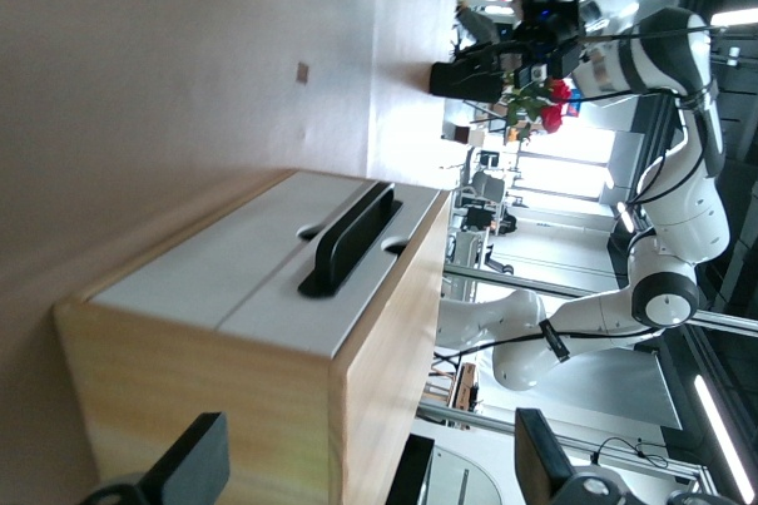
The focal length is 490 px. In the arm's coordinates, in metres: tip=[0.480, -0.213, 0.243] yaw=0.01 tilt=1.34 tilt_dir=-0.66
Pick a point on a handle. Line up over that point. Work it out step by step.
Handle: at (343, 246)
Spot straight below the gripper: left of the image
Error right in the image ≈ 0.173 m
Error up in the image ≈ -0.099 m
Image right, in the arm's axes = (cos(yaw), sin(yaw)) = (cos(0.01), sin(0.01)) = (1.000, 0.010)
Image up, in the arm's axes = (-sin(yaw), cos(yaw)) = (-0.010, 1.000)
Move = error right · image right + error up · image up = 0.173 · (1.000, 0.010) + (-0.099) · (-0.010, 1.000) = (0.174, -0.097) m
Target = tip + move = (0.480, -0.213) + (0.174, -0.097) = (0.654, -0.310) m
Distance to move = √(0.174² + (-0.097)²) = 0.199 m
Lined up already (within 0.02 m)? 0.199 ≥ 0.02, so no
